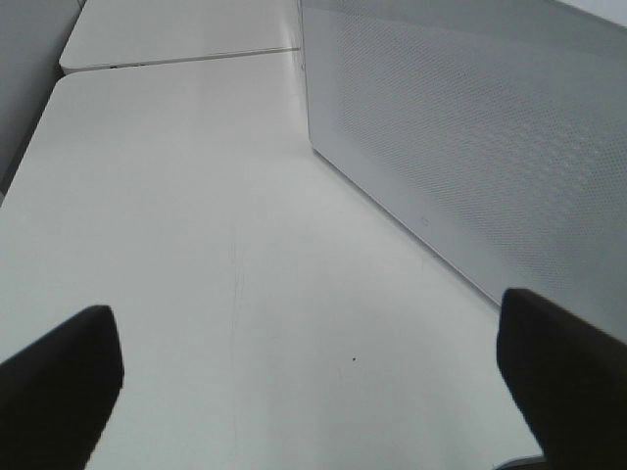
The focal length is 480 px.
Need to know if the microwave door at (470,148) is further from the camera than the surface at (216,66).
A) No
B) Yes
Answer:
A
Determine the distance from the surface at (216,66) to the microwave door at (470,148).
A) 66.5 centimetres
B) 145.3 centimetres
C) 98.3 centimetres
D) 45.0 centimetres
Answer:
D
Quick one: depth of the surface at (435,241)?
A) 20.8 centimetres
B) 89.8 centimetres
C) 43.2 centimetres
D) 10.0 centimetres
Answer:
C
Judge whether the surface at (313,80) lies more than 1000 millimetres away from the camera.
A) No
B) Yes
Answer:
A
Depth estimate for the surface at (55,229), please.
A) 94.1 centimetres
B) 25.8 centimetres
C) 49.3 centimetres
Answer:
C
